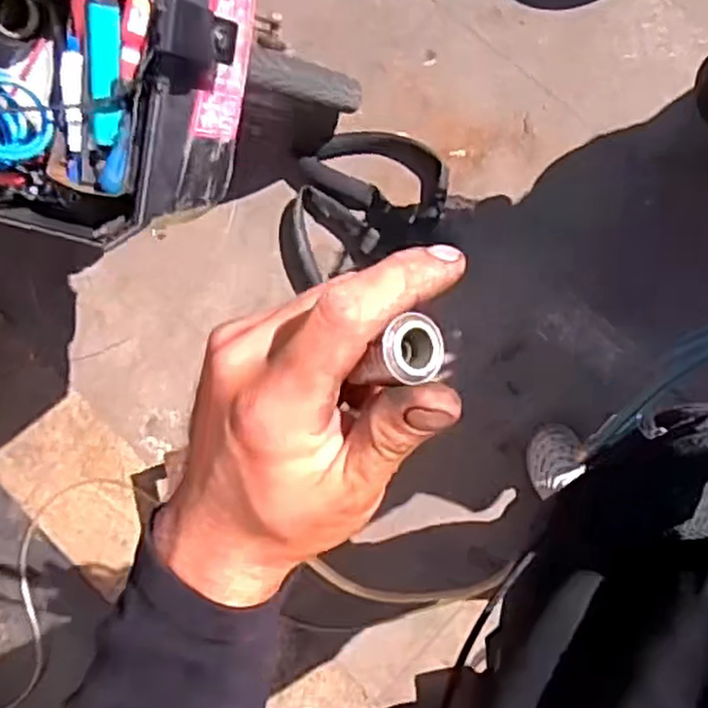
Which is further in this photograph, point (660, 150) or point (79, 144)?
point (660, 150)

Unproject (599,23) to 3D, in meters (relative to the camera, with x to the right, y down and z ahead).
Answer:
(0.509, -0.679, 1.461)

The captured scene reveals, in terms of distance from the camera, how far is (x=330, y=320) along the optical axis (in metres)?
0.237

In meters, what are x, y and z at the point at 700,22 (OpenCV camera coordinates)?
(0.684, -0.652, 1.371)

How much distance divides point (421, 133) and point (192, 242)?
1.960 ft

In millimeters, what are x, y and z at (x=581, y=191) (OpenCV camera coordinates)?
(475, -336, 1480)

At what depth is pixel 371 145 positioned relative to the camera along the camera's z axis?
161.4 cm

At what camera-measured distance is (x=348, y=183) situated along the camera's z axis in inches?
63.54

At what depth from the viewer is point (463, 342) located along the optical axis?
1.558m

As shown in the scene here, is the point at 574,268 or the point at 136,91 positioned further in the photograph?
the point at 574,268

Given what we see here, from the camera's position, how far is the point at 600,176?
145.6 cm

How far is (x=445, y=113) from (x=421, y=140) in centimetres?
7.6

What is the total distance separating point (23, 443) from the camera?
1905 mm

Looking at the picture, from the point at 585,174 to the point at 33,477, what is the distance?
149.2cm

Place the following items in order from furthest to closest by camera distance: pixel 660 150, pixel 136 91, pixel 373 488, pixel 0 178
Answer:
1. pixel 660 150
2. pixel 0 178
3. pixel 136 91
4. pixel 373 488

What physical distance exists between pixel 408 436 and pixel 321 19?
156.5 cm

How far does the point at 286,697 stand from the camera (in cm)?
166.9

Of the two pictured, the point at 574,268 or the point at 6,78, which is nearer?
the point at 6,78

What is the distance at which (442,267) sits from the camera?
249mm

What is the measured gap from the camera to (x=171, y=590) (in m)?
0.308

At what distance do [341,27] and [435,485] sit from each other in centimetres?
101.1

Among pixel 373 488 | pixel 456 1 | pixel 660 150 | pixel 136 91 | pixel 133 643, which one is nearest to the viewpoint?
pixel 373 488

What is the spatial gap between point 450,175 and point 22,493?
1295mm
